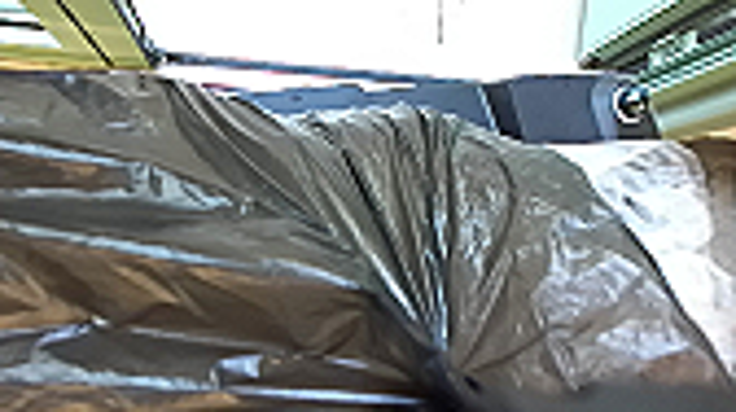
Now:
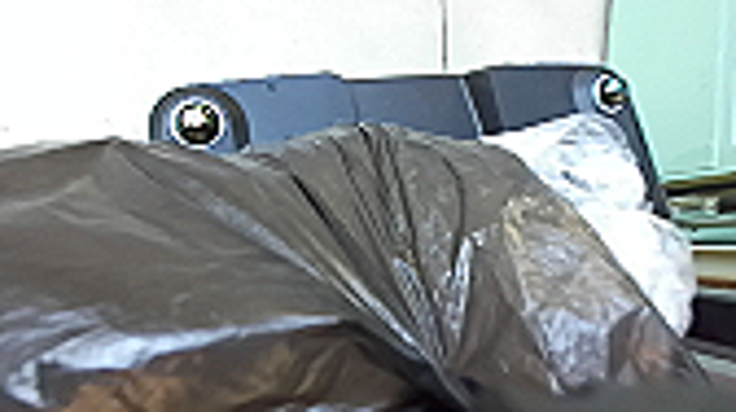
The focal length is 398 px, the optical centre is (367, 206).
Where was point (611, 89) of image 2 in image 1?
[631, 99]
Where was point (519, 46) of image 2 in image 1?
[533, 54]
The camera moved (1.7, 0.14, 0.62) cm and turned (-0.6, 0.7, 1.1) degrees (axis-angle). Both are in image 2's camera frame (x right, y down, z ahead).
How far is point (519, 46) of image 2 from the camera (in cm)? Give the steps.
In image 1: (533, 54)
Lens distortion: small
With the camera's turn undone = (533, 54) rotated by (0.6, -0.7, -1.1) degrees = (525, 47)
Parallax in x = 525 - 519 = 6 px, too small to triangulate
Depth by eye ≈ 91.2 cm
